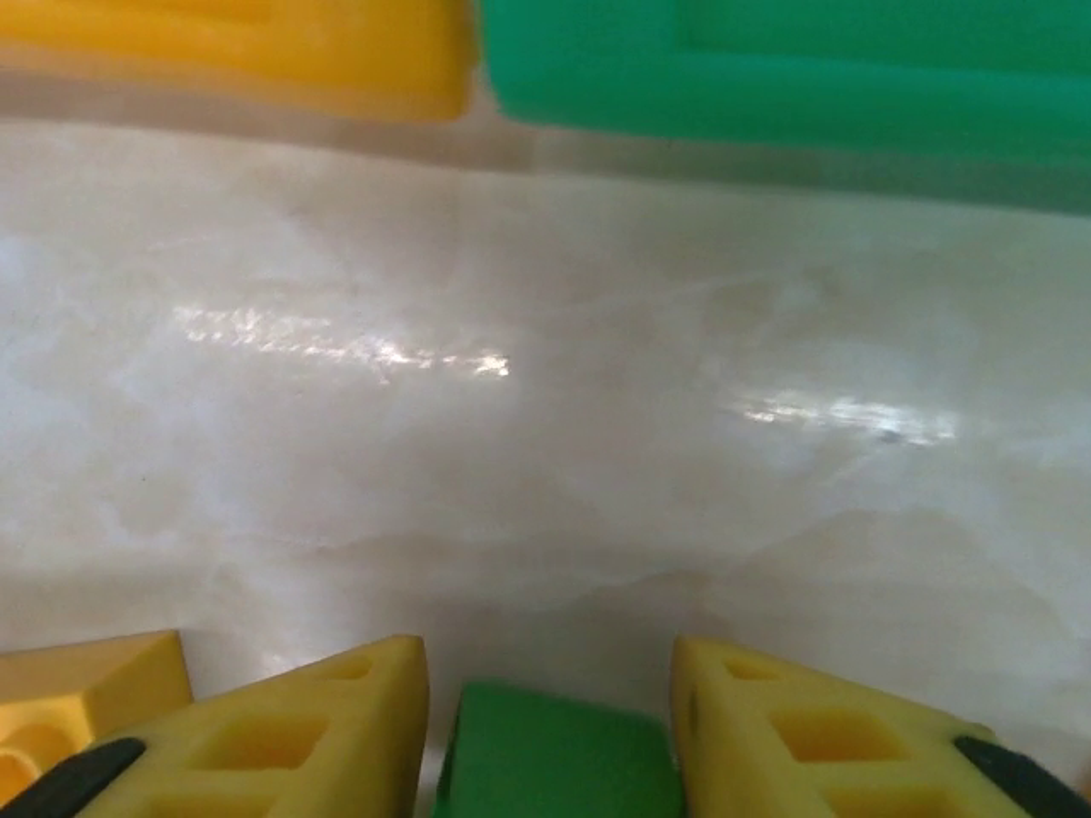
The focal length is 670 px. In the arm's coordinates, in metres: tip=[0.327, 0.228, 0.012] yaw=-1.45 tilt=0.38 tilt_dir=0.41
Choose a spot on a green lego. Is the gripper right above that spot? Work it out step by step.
Green lego: at (546, 764)
Going straight down, the gripper lands at: (550, 669)
Offset right in the picture ~ 0.001 m
Offset up in the picture ~ -0.004 m
Picture right, in the arm's axes = (cos(yaw), sin(yaw)) = (cos(-1.45), sin(-1.45)) = (0.121, -0.993)
Picture up, in the arm's axes = (-sin(yaw), cos(yaw)) = (0.993, 0.121)
Move = offset right * picture right + offset up * picture up = 0.001 * (0.121, -0.993) + (-0.004) * (0.993, 0.121) = (-0.004, -0.001) m
Target = tip + move = (0.327, 0.228) + (-0.004, -0.001) = (0.323, 0.227) m
Distance to move = sqrt((-0.004)**2 + (-0.001)**2) = 0.004 m
Lined up (within 0.02 m)? 0.004 < 0.02, so yes
